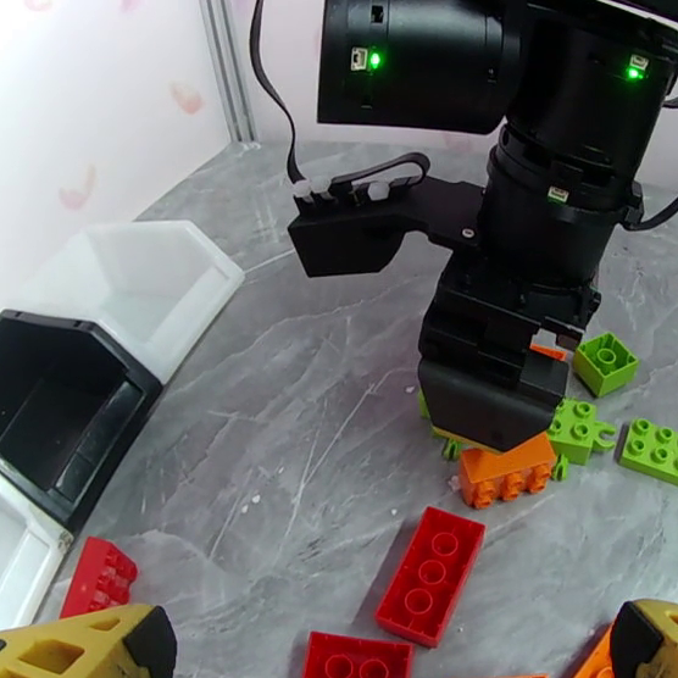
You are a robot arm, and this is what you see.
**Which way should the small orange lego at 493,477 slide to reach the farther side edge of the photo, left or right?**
left

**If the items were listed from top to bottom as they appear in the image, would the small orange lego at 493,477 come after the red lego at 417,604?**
no

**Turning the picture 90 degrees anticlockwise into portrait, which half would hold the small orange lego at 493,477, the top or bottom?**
top

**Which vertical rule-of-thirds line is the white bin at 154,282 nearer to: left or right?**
left

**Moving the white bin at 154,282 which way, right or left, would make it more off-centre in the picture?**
left

